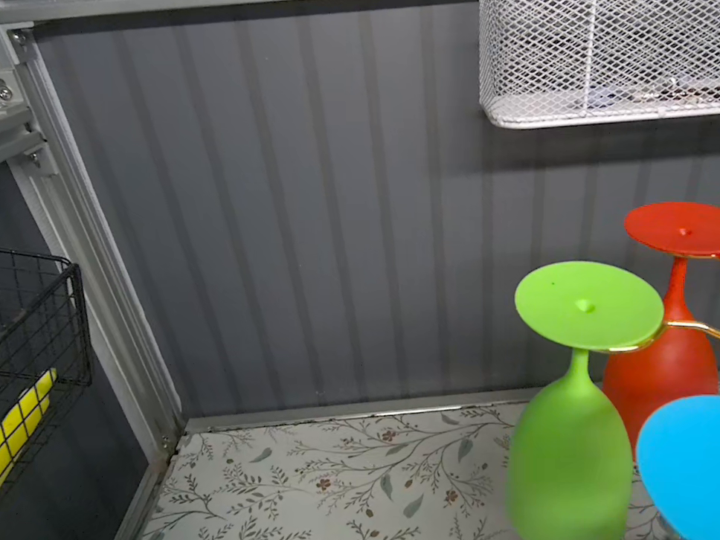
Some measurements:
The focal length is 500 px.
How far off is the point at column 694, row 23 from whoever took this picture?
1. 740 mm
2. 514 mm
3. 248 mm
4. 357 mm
4
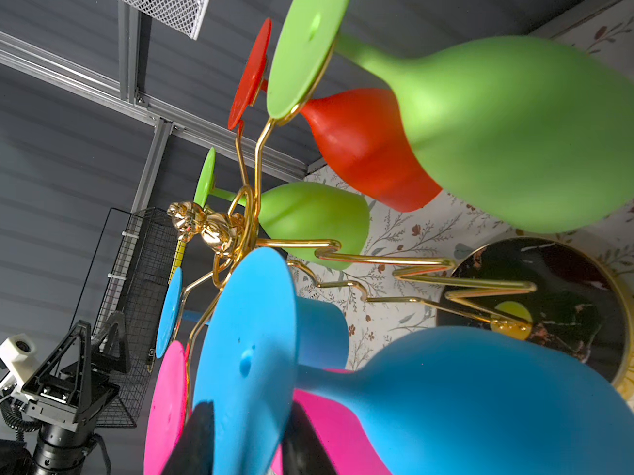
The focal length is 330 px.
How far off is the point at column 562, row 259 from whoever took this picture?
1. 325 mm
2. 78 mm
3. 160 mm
1
